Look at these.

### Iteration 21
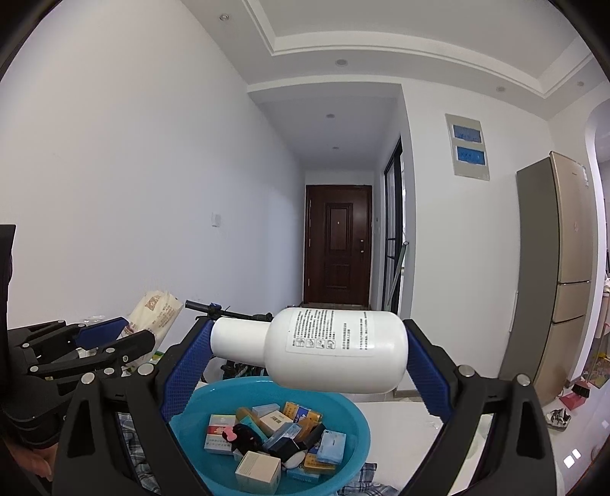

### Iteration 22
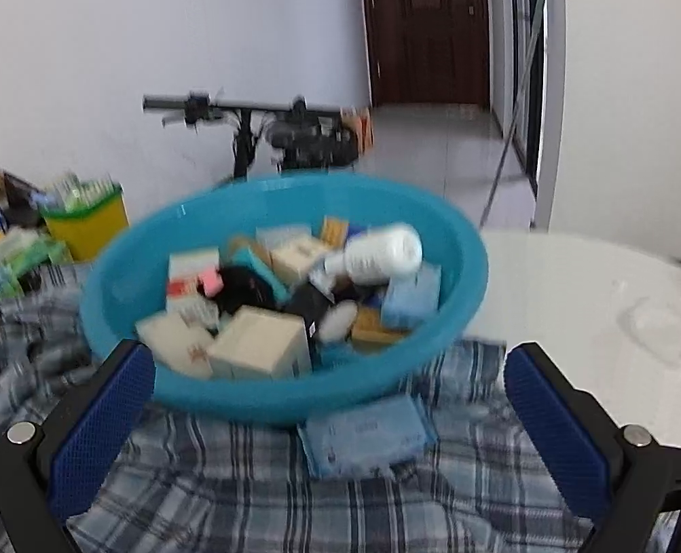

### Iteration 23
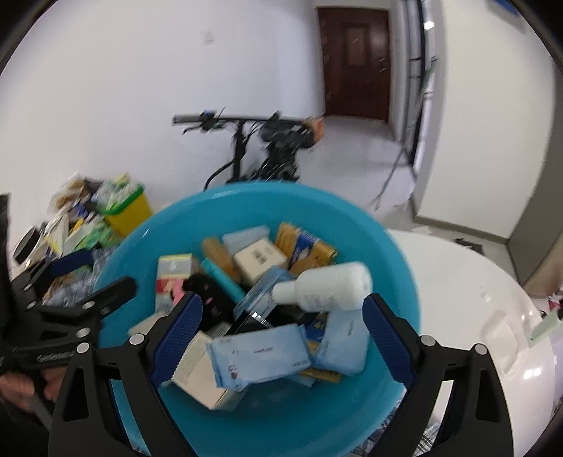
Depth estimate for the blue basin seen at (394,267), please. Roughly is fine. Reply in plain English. That's 0.2m.
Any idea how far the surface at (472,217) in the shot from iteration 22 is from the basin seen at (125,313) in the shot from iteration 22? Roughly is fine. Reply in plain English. Close to 2.0m.
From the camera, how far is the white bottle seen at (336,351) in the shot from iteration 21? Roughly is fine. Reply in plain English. 0.1m from the camera.
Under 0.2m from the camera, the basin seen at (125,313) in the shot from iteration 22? No.
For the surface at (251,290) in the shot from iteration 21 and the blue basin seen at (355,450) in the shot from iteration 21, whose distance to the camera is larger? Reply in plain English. The surface at (251,290) in the shot from iteration 21.
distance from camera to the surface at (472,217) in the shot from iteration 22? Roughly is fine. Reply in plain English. It's 2.1m away.
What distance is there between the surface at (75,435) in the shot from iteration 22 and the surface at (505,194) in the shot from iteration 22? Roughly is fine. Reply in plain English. roughly 2.4m
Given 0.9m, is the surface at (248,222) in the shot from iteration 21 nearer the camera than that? No.
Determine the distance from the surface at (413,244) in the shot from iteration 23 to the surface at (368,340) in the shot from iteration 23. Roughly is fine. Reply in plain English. It comes to 0.2m.
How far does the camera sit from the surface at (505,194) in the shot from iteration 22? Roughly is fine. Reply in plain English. Around 2.2m.
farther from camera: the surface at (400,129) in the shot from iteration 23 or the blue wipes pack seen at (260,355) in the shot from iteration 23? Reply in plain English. The farther one is the surface at (400,129) in the shot from iteration 23.
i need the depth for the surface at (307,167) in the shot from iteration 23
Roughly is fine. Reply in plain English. Depth: 2.1m.
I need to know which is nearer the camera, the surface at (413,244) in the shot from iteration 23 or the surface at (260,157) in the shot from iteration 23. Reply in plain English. The surface at (413,244) in the shot from iteration 23.
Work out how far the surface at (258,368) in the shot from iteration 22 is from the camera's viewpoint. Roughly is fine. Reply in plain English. That's 0.3m.
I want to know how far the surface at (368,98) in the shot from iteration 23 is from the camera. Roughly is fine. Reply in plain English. 2.9m from the camera.
